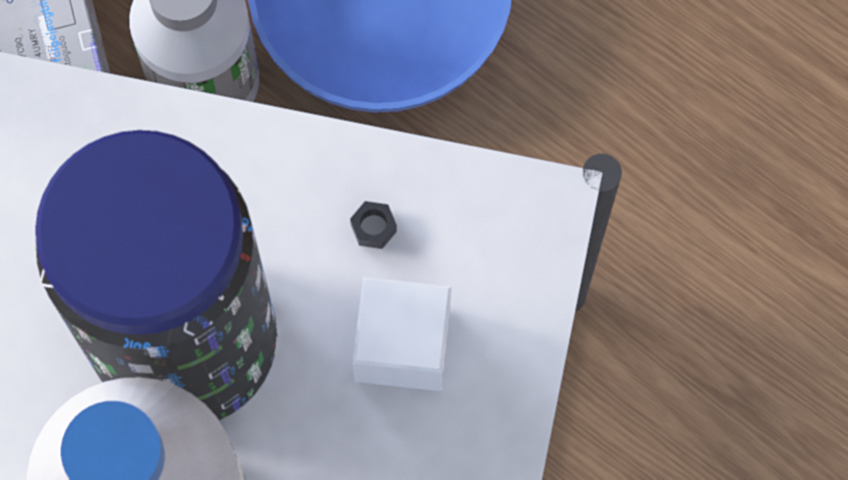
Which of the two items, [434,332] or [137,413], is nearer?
[137,413]

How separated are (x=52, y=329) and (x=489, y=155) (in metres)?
0.18

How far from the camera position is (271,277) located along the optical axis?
2.755ft

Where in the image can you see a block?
(401,334)

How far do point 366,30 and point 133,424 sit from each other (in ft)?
1.47

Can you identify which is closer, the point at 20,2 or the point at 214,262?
the point at 214,262

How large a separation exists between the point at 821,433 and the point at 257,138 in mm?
325

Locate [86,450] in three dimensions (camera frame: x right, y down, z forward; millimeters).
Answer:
(-101, 63, 649)

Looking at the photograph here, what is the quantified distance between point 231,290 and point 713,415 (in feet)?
1.25

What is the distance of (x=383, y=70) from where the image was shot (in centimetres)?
106.1

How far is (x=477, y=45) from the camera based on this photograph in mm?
1048

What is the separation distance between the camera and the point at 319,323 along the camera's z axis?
835 millimetres

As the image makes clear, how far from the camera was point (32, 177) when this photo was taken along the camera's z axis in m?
0.85

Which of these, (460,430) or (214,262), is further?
(460,430)

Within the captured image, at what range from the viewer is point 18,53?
0.99 metres

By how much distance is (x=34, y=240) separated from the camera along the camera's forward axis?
84.4 cm

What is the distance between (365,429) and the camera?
0.82m

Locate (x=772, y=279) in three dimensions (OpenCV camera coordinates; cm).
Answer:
(16.7, 1.9, 103.6)
